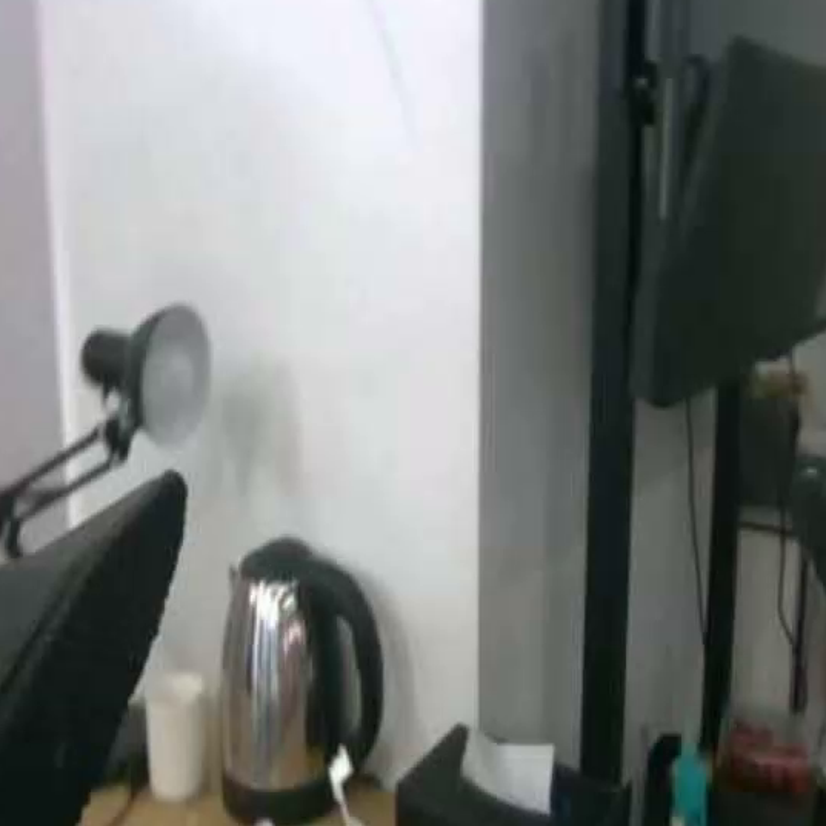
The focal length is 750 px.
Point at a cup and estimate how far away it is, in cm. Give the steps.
Location: (174, 692)
Edge pixels: (146, 736), (205, 736)
Apparent size = 205 - 146 = 59 px
Real size ≈ 6.8 cm
Depth = focal length * real size / apparent size = 750 * 6.8 / 59 = 86.4 cm
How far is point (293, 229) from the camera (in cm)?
92.8
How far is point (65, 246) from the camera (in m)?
1.235
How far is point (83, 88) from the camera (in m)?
1.164
